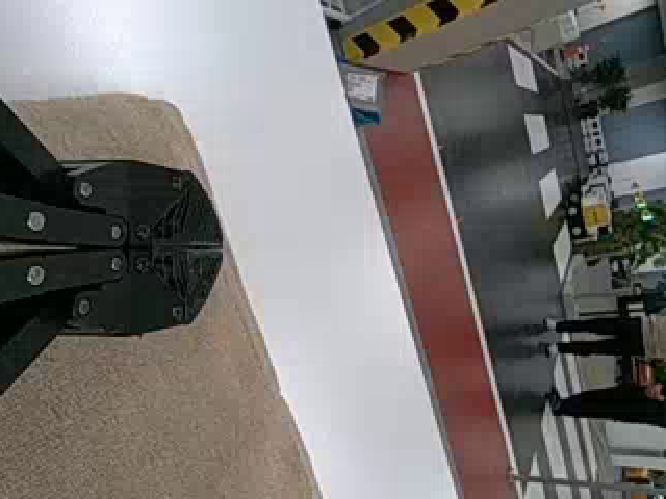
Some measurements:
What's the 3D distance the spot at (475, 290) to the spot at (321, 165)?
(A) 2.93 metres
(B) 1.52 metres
(A) 2.93 metres
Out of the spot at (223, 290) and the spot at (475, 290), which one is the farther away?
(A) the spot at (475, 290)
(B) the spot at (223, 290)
(A) the spot at (475, 290)
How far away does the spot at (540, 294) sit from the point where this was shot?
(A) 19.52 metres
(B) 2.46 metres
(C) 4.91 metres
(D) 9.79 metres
(C) 4.91 metres
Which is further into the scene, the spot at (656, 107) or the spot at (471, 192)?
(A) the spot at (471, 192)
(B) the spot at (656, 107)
(B) the spot at (656, 107)
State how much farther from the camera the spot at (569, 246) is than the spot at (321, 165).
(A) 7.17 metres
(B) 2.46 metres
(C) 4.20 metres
(A) 7.17 metres
